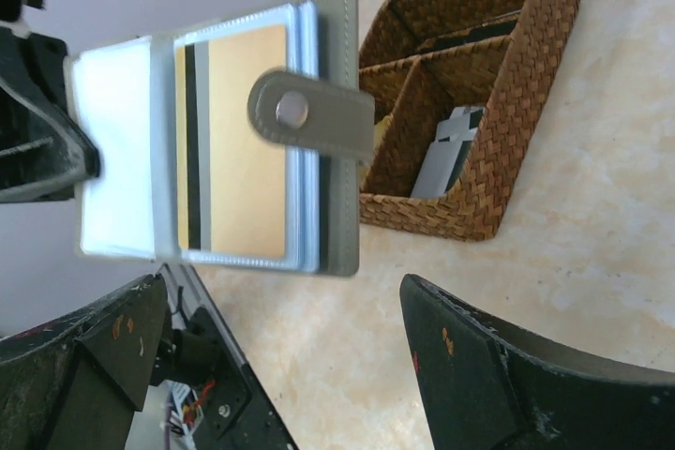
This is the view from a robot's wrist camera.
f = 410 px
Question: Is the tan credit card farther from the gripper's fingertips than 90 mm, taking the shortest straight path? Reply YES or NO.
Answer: NO

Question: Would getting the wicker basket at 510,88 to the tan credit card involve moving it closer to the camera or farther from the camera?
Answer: closer

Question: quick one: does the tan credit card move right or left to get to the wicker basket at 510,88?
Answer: right

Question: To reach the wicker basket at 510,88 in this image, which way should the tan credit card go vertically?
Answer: up

